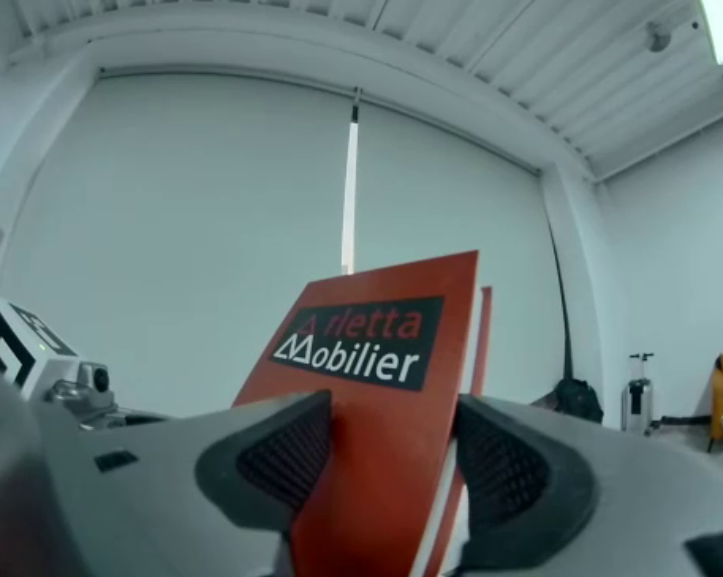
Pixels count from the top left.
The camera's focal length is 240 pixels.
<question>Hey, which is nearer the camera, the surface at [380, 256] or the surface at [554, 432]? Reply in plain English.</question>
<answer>Of the surface at [554, 432] and the surface at [380, 256], the one nearer the lens is the surface at [554, 432].</answer>
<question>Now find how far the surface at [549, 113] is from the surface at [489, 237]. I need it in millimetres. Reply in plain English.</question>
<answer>distance from the surface at [489, 237] to the surface at [549, 113] is roughly 1434mm</answer>
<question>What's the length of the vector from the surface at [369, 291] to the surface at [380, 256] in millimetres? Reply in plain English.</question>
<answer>The 3D distance between the surface at [369, 291] and the surface at [380, 256] comes to 915mm.</answer>
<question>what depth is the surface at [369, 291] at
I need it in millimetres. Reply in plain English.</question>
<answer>The distance between the lens and the surface at [369, 291] is 136mm.</answer>
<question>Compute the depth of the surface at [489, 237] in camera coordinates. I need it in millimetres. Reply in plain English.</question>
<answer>The depth of the surface at [489, 237] is 1303mm.</answer>
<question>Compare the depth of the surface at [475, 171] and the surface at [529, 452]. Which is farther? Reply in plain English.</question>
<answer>Ranking the surface at [475, 171] and the surface at [529, 452] by depth, the farther comes out as the surface at [475, 171].</answer>
